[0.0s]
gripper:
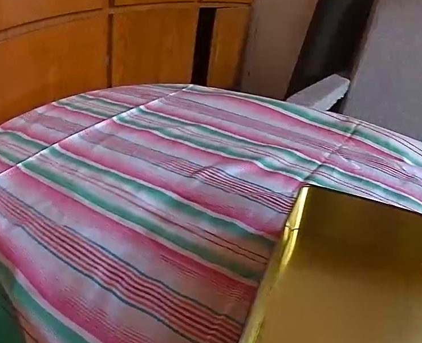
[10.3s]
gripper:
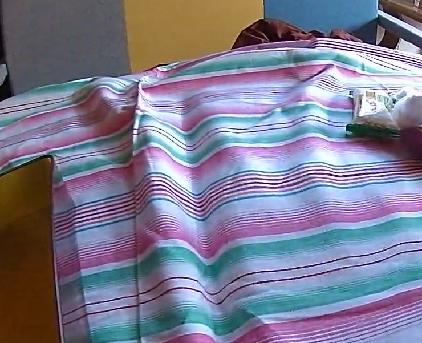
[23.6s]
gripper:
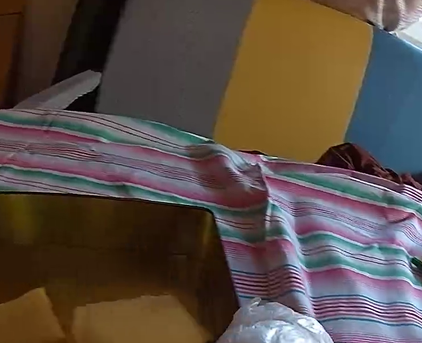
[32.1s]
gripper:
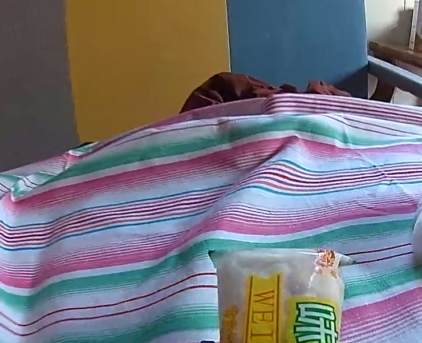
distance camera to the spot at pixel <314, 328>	9.1 cm.
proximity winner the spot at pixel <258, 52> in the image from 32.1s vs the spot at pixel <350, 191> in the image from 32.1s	The spot at pixel <350, 191> in the image from 32.1s.
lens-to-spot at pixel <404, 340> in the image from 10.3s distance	16.2 cm.
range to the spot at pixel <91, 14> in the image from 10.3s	88.0 cm.
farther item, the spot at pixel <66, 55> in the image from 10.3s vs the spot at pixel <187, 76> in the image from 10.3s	The spot at pixel <66, 55> in the image from 10.3s.
